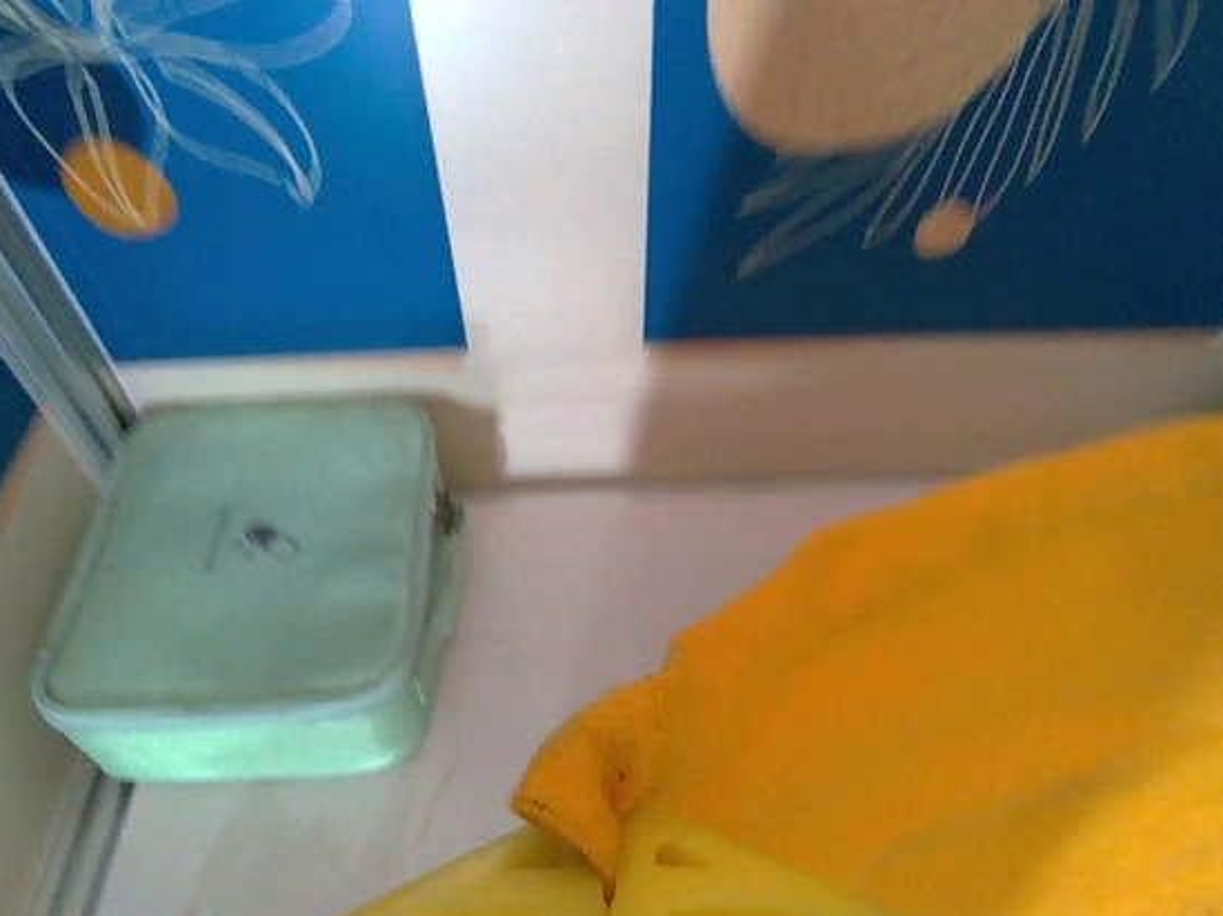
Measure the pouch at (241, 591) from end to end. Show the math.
Actual size ≈ 24.3 cm
Opposite edges: (63, 591), (456, 591)
Size in the image = 456 - 63 = 393 px
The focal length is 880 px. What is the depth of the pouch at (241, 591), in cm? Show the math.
Depth = focal length × actual size / size in the image = 880 × 24.3 / 393 = 54.4 cm
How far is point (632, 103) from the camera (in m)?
0.479
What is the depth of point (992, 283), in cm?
57.9
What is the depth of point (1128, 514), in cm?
15.9
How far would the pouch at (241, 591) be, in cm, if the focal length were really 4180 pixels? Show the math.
Depth = focal length × actual size / size in the image = 4180 × 24.3 / 393 = 258.5 cm
